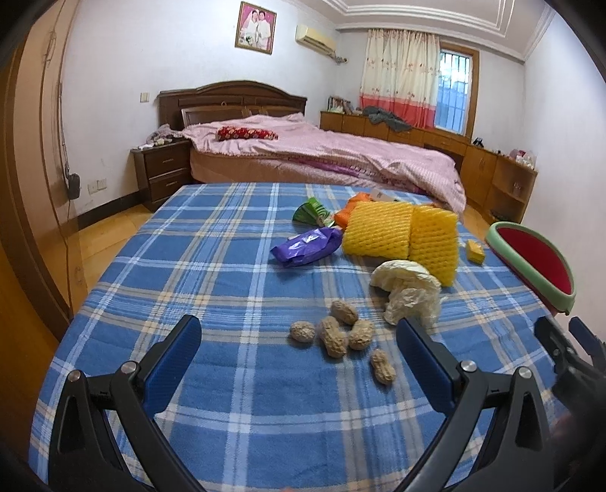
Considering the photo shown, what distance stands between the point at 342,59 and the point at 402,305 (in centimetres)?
430.4

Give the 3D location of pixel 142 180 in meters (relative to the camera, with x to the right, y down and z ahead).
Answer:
(-1.238, -0.549, 1.479)

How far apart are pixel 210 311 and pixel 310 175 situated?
0.997 m

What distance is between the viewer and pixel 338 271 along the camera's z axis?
0.236m

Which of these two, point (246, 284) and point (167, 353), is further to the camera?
point (246, 284)

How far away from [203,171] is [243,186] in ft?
4.483

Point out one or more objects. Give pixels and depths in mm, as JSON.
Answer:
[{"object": "table", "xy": [234, 265], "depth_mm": 233}, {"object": "crumpled white tissue", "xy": [407, 288], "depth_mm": 177}, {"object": "purple wrapper", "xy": [305, 248], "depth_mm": 233}, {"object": "green packet", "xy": [312, 210], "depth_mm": 302}]

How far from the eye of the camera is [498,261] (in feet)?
0.887

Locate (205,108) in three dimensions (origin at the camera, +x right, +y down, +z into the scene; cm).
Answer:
(-88.6, -134.2, 177.2)

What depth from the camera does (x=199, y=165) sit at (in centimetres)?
156.7

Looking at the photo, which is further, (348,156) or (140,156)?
(140,156)

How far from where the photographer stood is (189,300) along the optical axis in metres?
0.186

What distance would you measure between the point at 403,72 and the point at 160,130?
3.317 m

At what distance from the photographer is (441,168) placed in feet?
3.830

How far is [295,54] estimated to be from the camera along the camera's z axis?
2.326 metres

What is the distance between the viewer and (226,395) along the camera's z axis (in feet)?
0.393

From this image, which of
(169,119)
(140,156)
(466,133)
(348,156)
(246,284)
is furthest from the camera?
(466,133)

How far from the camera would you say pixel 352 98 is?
322.8cm
